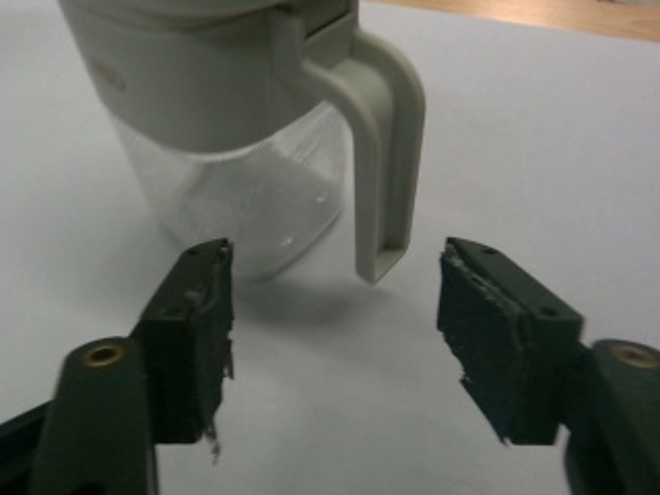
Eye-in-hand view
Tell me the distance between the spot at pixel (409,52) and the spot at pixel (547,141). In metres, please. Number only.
0.103

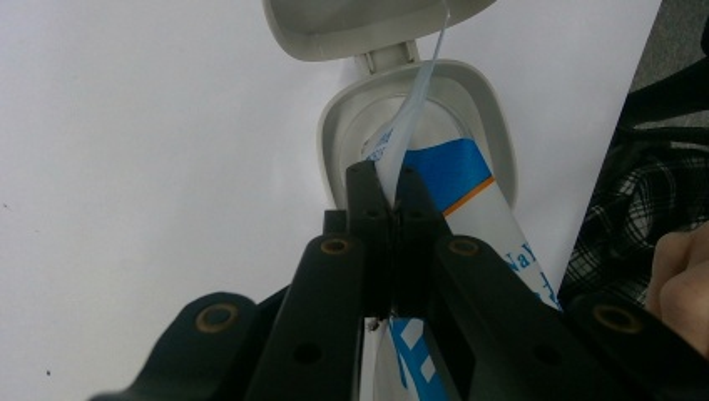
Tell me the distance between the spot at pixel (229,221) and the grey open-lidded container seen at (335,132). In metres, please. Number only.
0.125

